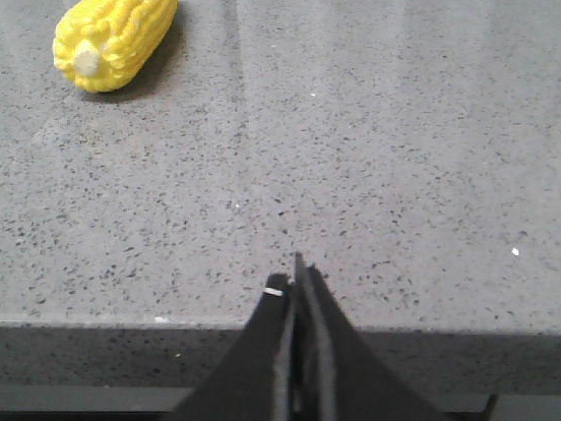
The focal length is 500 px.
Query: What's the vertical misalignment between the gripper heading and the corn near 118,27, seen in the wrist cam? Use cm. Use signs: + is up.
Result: 4.8
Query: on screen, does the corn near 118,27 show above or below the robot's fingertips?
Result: above
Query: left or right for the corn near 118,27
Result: left
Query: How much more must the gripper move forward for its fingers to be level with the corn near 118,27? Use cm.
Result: 19.0
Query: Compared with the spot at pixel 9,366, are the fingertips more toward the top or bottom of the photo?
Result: top
